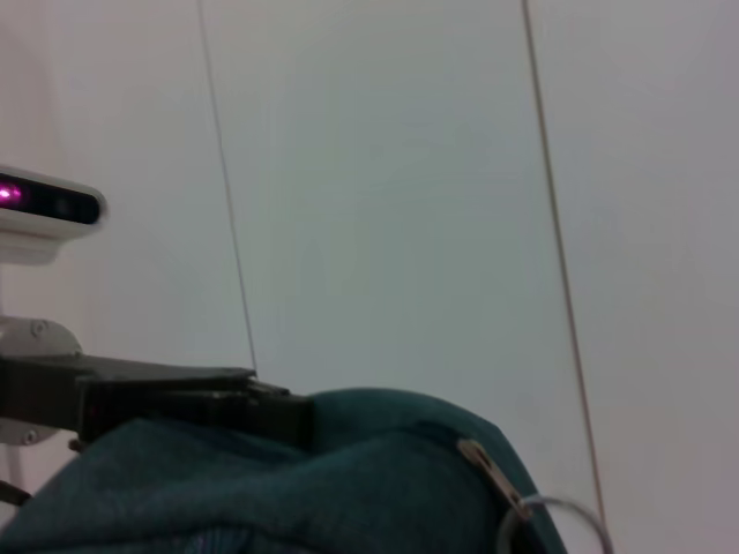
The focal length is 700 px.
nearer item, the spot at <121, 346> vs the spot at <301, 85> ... The spot at <301, 85>.
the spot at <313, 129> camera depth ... 59.7 cm.
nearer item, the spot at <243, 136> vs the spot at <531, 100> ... The spot at <531, 100>.
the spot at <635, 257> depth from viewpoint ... 43.3 cm.
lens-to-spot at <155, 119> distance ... 73.7 cm.
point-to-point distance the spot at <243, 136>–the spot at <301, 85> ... 8.9 cm.
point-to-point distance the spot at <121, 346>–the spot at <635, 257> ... 61.7 cm.
